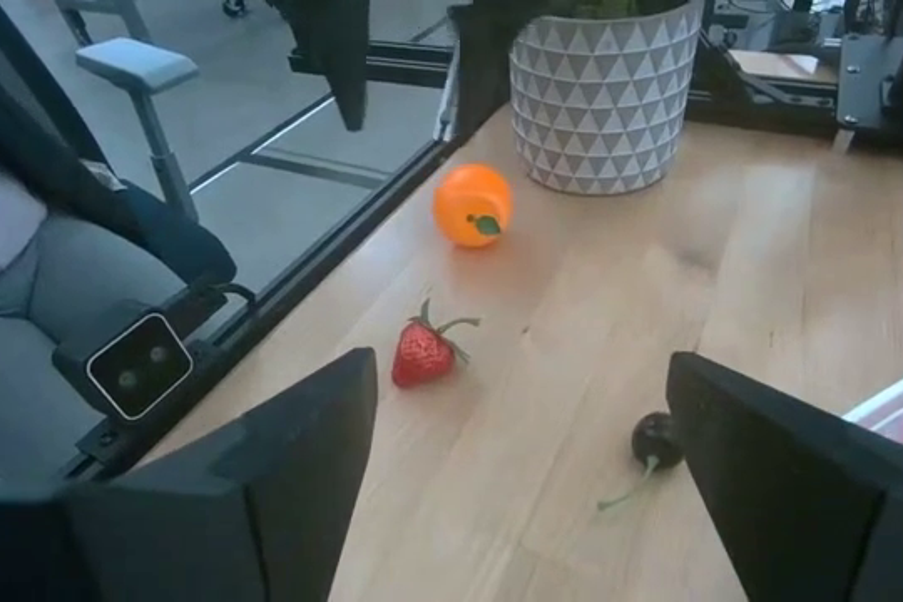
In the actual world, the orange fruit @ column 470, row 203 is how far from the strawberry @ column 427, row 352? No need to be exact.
approximately 120 millimetres
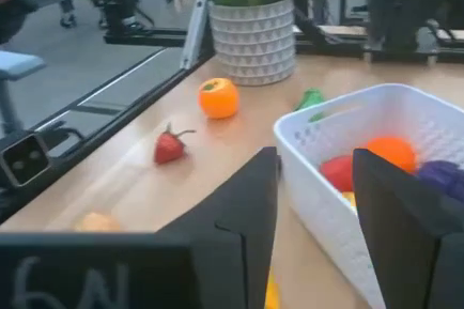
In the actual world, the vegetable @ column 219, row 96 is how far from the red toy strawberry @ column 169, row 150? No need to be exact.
approximately 102 millimetres
